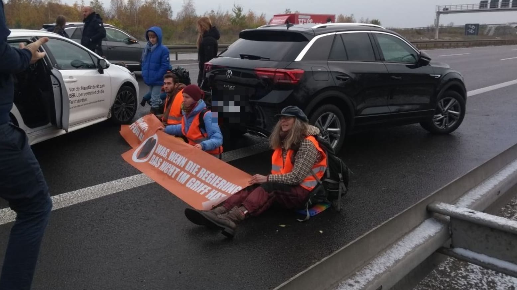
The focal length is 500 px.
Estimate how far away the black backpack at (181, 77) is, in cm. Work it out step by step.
Opposite edges: (176, 67), (190, 84)
Actual size ≈ 30.4 cm
Apparent size = sqrt((190 - 176)^2 + (84 - 67)^2) = 22 px
Distance = focal length * actual size / apparent size = 500 * 30.4 / 22 = 690.9 cm
